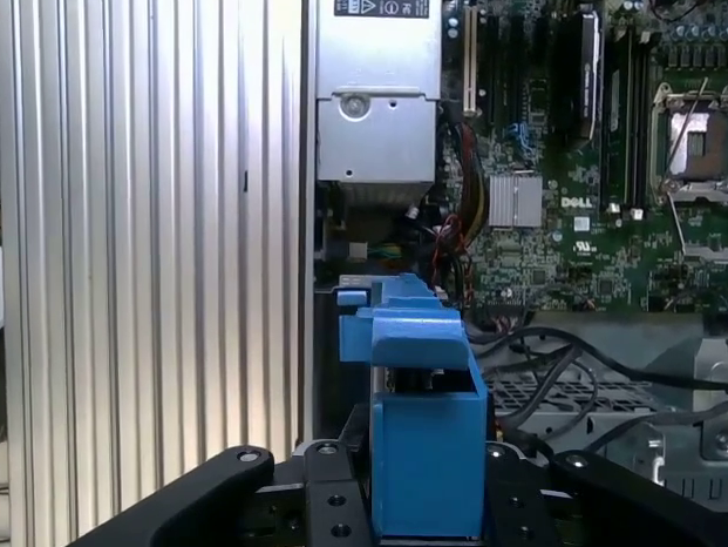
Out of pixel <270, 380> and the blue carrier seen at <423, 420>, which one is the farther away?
pixel <270, 380>
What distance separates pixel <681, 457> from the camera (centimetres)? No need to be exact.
32 cm
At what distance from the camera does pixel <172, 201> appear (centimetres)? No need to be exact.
41 cm
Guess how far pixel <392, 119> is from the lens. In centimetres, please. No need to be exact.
25 cm
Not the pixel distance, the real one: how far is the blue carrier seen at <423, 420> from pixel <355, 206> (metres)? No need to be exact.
0.26 m
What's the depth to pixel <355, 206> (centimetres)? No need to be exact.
35 cm
